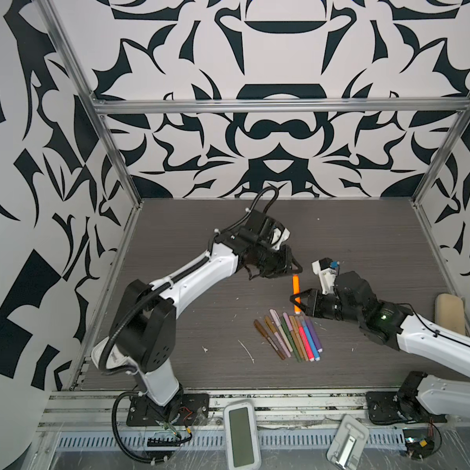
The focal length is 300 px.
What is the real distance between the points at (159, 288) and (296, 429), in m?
0.53
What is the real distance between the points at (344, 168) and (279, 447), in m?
0.93
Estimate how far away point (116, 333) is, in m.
0.40
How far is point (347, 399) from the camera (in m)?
0.77
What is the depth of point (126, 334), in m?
0.47
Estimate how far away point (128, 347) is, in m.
0.48
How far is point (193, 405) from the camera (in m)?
0.75
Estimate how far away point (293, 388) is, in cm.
78.5
